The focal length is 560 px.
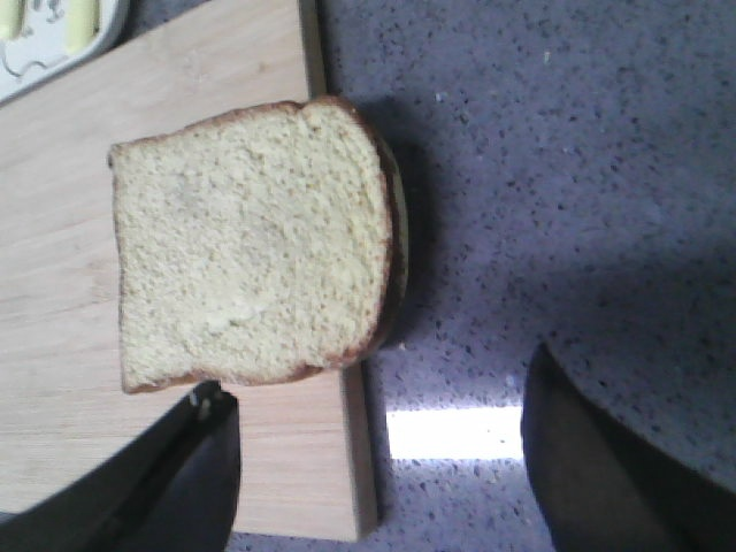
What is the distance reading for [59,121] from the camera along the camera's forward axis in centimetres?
32.4

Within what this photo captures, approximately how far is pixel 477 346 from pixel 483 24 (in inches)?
4.99

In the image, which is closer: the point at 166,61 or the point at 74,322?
the point at 166,61

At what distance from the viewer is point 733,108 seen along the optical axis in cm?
18.3

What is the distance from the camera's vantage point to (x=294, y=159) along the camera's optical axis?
22.2cm

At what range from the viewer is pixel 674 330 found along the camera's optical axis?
7.32 inches

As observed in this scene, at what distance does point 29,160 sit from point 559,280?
30.4 cm

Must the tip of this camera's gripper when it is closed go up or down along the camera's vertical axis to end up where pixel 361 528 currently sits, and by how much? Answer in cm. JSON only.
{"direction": "down", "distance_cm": 7.1}

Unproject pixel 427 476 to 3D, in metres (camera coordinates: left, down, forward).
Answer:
(-0.024, 0.083, 0.222)

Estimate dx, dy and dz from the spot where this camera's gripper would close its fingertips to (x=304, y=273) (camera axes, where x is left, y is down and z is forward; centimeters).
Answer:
(2.6, -2.8, 10.1)

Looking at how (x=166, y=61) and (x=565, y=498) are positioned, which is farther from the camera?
(x=166, y=61)

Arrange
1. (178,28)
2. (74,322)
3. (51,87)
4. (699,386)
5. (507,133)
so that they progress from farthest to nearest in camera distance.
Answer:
1. (51,87)
2. (74,322)
3. (178,28)
4. (507,133)
5. (699,386)

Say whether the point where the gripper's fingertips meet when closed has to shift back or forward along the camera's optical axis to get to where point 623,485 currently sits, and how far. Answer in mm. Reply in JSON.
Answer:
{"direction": "back", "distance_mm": 43}

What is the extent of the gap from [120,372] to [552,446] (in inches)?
9.70

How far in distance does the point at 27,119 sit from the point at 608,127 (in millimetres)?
319

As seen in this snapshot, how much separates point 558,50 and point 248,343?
0.163 m

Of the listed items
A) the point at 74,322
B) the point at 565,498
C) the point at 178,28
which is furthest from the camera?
the point at 74,322

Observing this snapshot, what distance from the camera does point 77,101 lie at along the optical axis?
0.317 meters

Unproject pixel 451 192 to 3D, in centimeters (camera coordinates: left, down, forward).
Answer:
(-3.5, -2.8, 22.7)

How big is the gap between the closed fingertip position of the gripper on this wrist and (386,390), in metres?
0.119

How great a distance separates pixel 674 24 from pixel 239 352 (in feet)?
0.648

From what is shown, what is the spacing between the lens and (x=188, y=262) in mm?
247

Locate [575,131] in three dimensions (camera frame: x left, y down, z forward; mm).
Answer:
(-76, -47, 206)

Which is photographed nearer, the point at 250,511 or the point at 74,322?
the point at 250,511

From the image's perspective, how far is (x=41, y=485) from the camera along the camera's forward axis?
0.311 m

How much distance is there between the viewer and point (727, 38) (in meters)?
0.186

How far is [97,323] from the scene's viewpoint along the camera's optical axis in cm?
29.8
